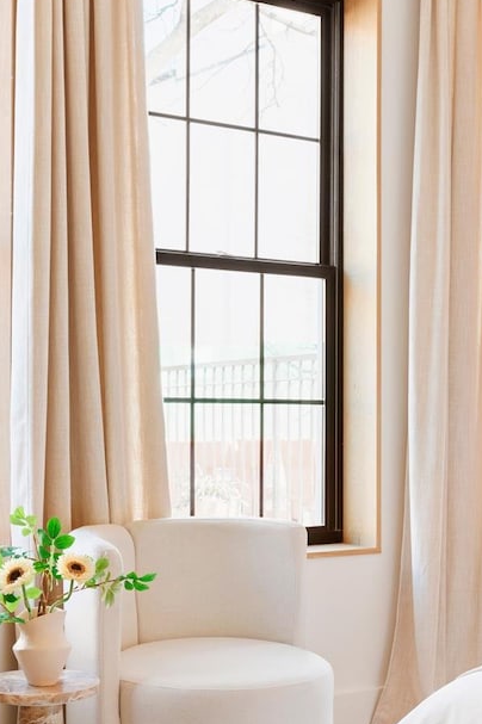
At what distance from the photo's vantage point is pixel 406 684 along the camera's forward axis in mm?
4254

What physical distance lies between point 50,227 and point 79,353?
38cm

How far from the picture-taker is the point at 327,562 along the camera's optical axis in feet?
13.8

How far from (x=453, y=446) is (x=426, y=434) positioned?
130 millimetres

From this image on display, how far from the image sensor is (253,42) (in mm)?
4384

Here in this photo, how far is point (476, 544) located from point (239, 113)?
1796 mm

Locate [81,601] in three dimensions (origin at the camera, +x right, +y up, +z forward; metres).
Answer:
(-0.43, -0.64, 3.16)

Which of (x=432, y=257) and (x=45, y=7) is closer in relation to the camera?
(x=45, y=7)

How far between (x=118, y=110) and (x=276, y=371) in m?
1.17

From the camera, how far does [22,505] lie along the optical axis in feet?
11.1

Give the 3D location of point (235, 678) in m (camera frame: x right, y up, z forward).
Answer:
(-0.01, -0.83, 3.05)

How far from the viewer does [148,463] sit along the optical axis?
3682 millimetres

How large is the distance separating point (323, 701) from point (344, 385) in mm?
1587

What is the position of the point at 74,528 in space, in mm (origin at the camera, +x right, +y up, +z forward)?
(-499, -502, 3553)

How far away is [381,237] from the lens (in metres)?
4.38

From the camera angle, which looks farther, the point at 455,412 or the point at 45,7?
the point at 455,412

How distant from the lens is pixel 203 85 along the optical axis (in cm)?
425

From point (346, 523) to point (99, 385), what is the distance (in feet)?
4.40

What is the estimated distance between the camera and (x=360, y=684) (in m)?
4.27

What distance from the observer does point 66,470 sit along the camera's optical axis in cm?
346
